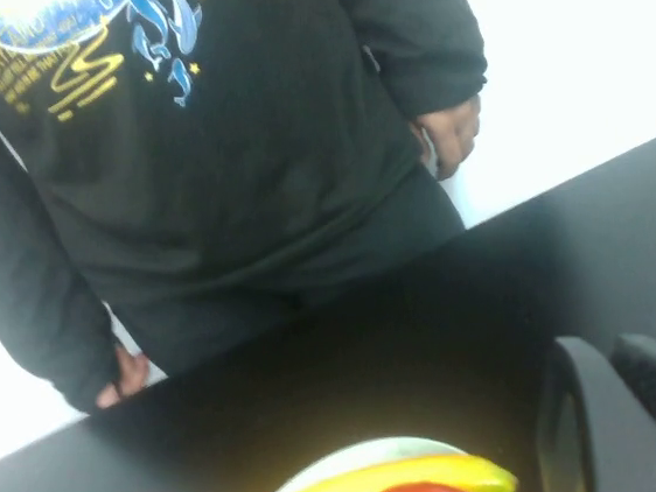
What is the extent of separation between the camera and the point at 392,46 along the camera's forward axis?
0.65 metres

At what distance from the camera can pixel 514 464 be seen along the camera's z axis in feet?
1.45

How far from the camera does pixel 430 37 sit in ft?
2.09

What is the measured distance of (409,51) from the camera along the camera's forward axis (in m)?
0.64
